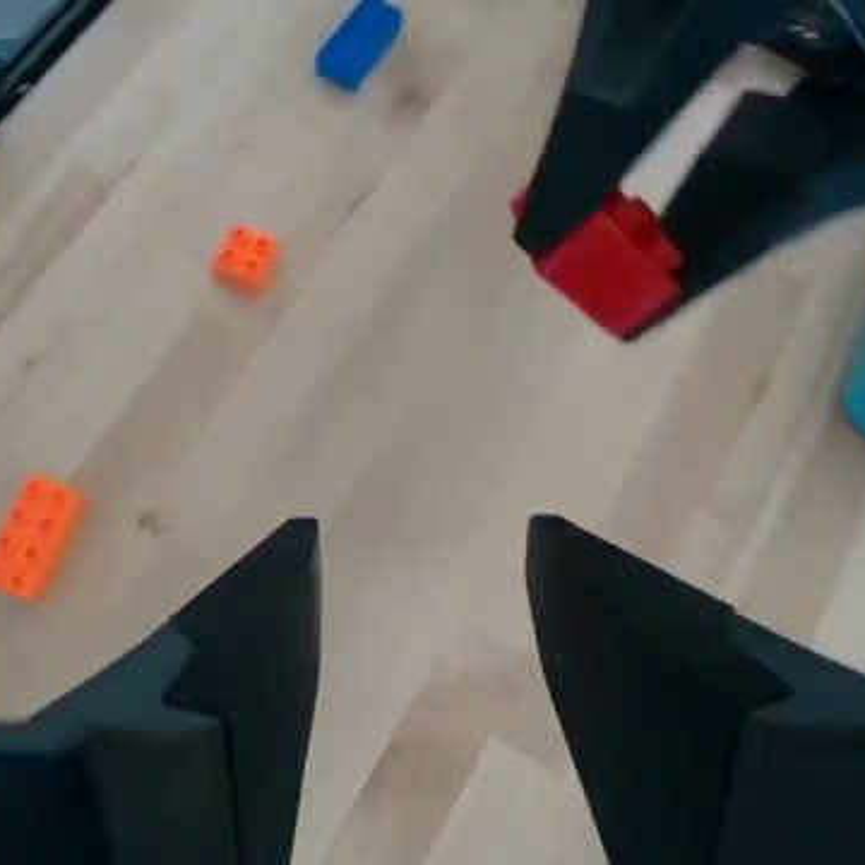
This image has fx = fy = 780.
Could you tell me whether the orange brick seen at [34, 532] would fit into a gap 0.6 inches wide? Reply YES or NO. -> NO
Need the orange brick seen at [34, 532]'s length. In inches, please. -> 2.5 inches
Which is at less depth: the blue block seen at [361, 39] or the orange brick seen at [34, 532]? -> the orange brick
